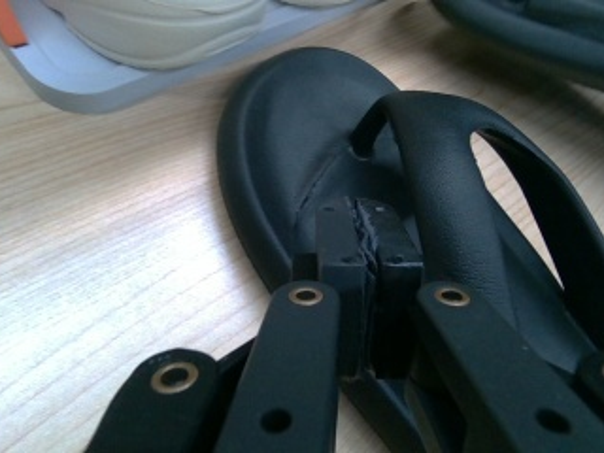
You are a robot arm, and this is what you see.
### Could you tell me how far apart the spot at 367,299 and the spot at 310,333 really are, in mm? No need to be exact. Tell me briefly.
They're about 22 millimeters apart.

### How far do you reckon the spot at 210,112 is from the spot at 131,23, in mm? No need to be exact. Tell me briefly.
They're about 48 millimeters apart.

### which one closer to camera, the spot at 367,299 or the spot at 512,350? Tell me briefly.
The spot at 512,350, by the look of it.

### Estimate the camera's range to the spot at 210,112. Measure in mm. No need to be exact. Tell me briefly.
It's 185 millimeters away.

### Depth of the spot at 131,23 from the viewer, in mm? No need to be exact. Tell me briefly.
The spot at 131,23 sits about 147 millimeters away.

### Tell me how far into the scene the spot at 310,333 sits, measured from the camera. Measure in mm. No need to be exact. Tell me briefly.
66 millimeters.

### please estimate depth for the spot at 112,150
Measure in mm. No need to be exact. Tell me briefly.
The depth is 163 millimeters.

